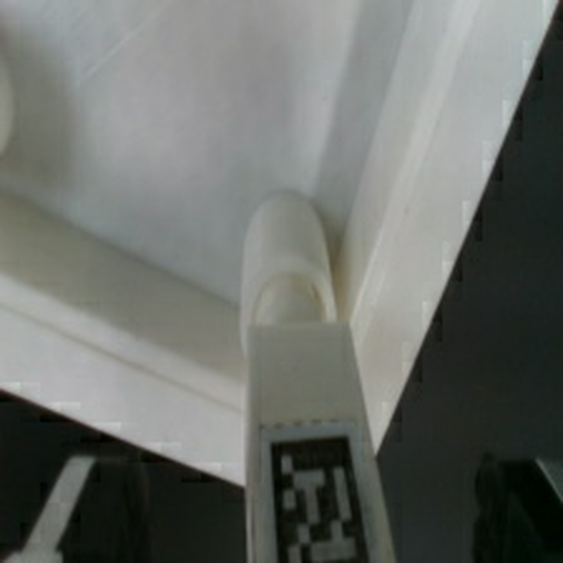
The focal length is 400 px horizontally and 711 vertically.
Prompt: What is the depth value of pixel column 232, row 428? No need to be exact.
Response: 15 cm from the camera.

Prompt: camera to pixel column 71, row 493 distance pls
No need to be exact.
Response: Roughly 7 cm.

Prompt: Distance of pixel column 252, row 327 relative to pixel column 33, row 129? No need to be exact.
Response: ~9 cm

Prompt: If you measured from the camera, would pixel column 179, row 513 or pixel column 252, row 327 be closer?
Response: Pixel column 252, row 327 is nearer.

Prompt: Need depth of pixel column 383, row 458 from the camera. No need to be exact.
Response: Roughly 19 cm.

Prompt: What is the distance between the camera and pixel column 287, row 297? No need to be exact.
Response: Somewhere near 13 cm.

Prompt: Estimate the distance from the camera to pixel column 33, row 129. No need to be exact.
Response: Around 13 cm.

